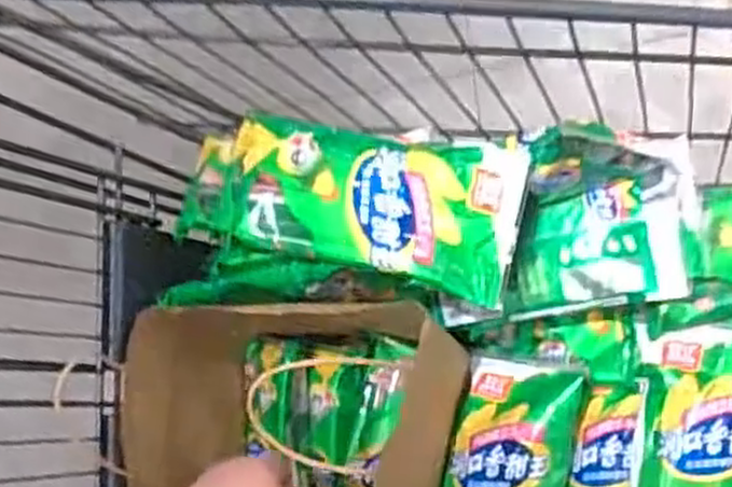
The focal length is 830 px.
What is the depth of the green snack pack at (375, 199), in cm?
58.1
